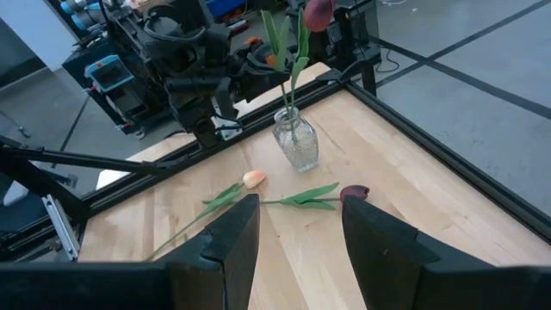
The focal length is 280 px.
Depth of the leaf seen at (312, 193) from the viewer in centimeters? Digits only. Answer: 48
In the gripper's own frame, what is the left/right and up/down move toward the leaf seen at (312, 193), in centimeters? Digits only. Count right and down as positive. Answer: [+5, +17]
